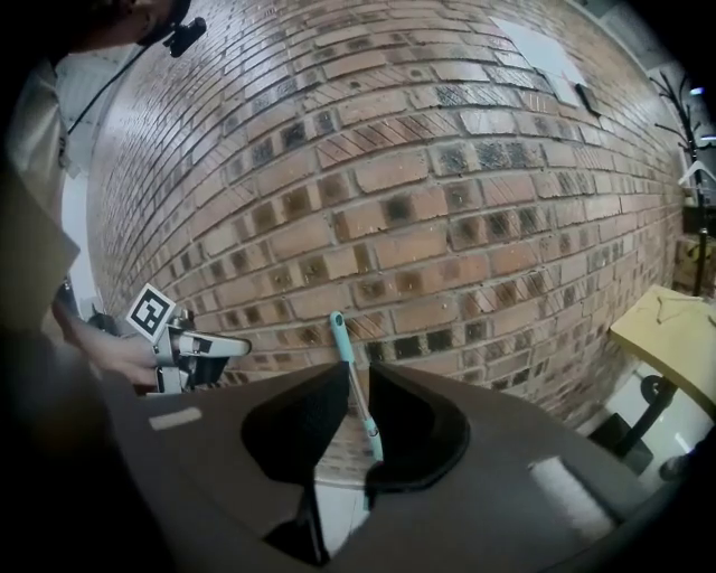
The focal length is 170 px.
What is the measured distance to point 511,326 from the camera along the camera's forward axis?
0.854 feet

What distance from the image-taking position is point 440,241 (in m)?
0.246

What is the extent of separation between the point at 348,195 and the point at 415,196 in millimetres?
104

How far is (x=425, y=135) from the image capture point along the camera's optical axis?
0.207 m

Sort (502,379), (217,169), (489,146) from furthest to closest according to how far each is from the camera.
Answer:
(502,379), (217,169), (489,146)

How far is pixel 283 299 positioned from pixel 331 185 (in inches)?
8.79

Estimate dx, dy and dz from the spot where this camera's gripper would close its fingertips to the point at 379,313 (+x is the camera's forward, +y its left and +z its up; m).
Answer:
(0.183, -0.044, -0.005)

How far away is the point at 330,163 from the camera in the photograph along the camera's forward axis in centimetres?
23.8

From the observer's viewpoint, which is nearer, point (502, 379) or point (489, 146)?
point (489, 146)

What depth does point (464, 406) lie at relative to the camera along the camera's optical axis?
0.153 feet

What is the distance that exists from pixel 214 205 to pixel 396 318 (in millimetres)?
443

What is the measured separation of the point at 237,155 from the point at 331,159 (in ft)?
0.684

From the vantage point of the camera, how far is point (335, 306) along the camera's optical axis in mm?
297

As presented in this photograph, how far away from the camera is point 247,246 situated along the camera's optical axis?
294mm

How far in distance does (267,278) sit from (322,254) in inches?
4.89

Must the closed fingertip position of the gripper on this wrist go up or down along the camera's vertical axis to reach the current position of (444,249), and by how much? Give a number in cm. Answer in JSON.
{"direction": "up", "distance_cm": 10.4}

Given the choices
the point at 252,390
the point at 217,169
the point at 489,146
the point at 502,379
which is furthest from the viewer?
the point at 502,379

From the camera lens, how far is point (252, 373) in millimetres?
386

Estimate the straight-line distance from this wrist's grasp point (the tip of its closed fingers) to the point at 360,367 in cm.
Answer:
25.3

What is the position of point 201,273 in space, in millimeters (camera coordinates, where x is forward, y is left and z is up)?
(331, 388, 18)

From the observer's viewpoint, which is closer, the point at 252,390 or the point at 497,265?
the point at 252,390

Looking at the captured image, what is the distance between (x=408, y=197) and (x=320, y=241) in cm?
15.7

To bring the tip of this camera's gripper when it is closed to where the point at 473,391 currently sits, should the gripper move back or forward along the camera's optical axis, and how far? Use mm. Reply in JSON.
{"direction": "back", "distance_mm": 50}

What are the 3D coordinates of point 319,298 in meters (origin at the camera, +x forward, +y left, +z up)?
(0.298, 0.070, -0.031)

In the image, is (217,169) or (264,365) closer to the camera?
(217,169)

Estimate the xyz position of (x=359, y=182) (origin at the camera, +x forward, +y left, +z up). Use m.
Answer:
(0.241, -0.002, 0.152)

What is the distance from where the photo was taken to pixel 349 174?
239mm
